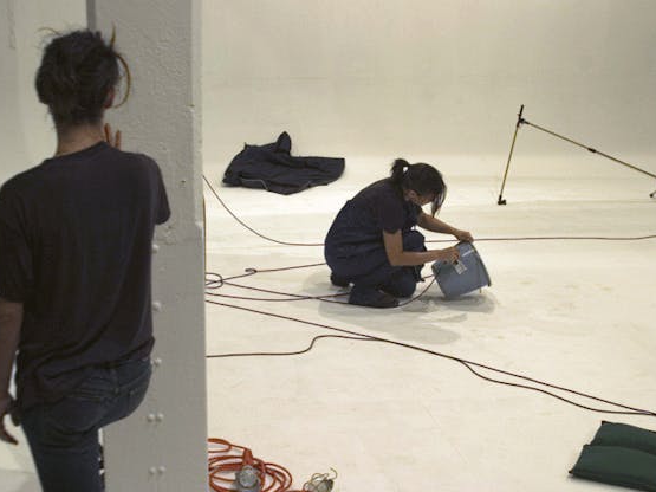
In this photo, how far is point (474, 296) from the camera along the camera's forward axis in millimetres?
4481

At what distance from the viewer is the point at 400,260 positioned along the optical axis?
4094 mm

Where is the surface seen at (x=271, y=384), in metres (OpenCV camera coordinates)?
(-0.22, 0.53, 3.38)

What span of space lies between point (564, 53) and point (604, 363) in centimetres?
476

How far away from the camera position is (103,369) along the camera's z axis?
1.67 meters

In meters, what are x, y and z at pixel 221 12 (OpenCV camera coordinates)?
(-0.89, -1.94, 7.36)

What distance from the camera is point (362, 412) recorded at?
10.4 feet

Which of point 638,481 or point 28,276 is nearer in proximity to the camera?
point 28,276

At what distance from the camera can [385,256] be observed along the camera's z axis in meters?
4.21

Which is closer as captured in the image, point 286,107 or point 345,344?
point 345,344

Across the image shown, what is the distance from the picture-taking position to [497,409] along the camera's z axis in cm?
324

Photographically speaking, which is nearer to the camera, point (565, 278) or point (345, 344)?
point (345, 344)

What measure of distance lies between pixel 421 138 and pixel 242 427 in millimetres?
5077

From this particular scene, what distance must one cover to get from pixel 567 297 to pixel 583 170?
340 centimetres

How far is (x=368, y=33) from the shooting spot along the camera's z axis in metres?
7.53

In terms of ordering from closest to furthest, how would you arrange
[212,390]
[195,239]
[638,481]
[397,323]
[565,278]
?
1. [195,239]
2. [638,481]
3. [212,390]
4. [397,323]
5. [565,278]

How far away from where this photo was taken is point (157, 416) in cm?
225

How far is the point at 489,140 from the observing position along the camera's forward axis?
25.6 feet

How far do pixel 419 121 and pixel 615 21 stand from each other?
6.44 feet

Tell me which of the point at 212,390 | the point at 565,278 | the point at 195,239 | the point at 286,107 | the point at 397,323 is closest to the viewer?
the point at 195,239

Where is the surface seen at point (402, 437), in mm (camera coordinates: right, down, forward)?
(253, 649, 3011)

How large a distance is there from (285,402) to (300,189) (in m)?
3.63

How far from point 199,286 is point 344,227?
2145mm
